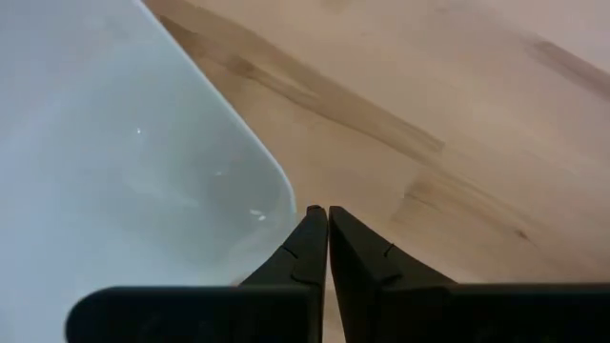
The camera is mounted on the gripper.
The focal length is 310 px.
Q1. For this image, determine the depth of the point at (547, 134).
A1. 16.4cm.

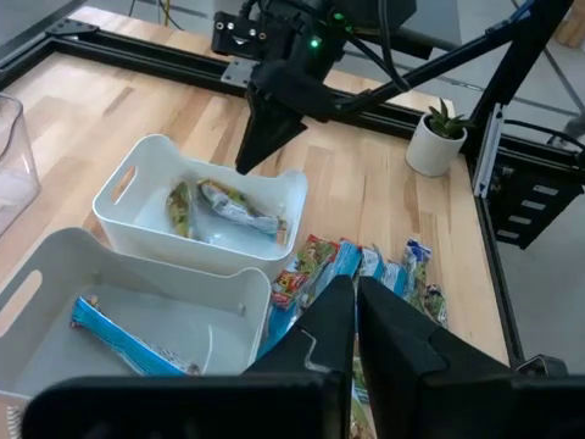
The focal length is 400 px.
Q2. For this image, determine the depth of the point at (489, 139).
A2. 61.1cm.

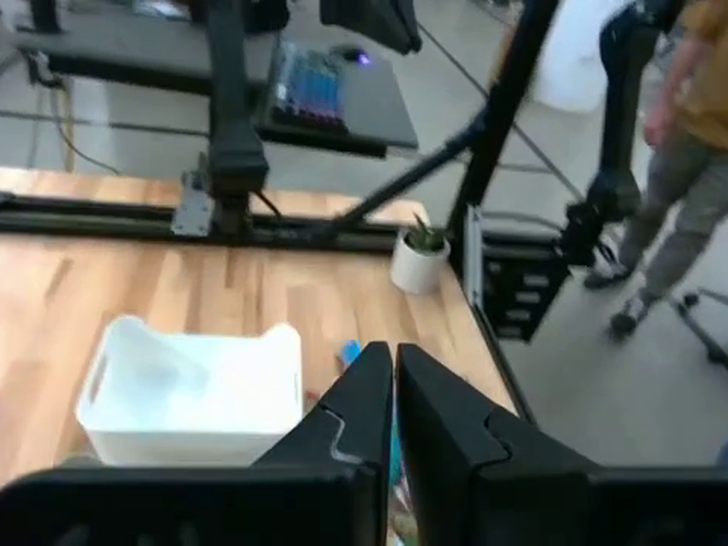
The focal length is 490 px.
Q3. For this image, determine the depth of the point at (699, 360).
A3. 208.9cm.

